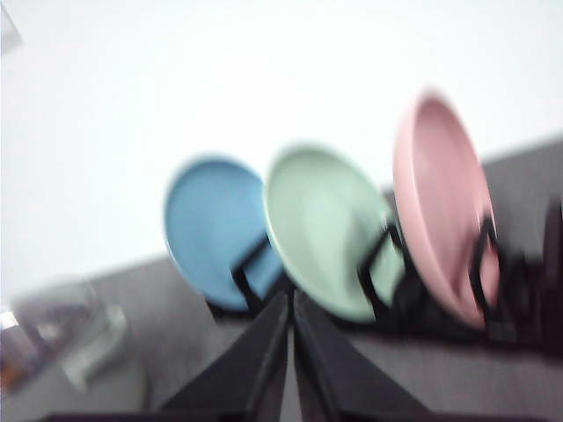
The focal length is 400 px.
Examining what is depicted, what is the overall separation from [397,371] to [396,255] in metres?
0.144

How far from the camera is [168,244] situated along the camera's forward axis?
18.16 inches

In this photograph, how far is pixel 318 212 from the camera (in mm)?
462

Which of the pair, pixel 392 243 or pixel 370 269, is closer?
pixel 370 269

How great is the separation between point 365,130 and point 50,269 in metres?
0.779

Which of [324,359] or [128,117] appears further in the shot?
[128,117]

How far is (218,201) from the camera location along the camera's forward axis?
22.00 inches

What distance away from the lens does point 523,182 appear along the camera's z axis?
58.7 centimetres

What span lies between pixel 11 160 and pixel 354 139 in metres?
0.711

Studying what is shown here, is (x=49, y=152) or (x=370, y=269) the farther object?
(x=49, y=152)

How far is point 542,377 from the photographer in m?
0.304

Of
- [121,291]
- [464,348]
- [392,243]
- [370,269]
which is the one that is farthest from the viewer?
[121,291]

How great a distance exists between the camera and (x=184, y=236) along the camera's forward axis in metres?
0.497

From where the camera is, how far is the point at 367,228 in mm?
491

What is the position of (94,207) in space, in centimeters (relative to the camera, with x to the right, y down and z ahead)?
(-41.7, -0.4, 85.6)

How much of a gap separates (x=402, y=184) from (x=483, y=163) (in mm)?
476

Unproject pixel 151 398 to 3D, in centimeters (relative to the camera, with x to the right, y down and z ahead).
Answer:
(-15.3, 21.0, 44.5)

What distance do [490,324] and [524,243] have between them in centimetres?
17.1

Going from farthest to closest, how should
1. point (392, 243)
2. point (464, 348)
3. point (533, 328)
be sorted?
1. point (392, 243)
2. point (464, 348)
3. point (533, 328)

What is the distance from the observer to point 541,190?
0.550 m

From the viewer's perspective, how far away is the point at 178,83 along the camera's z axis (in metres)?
0.731

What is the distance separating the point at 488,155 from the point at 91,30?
74.1cm

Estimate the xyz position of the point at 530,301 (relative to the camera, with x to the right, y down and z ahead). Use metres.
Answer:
(0.218, 0.083, 0.361)
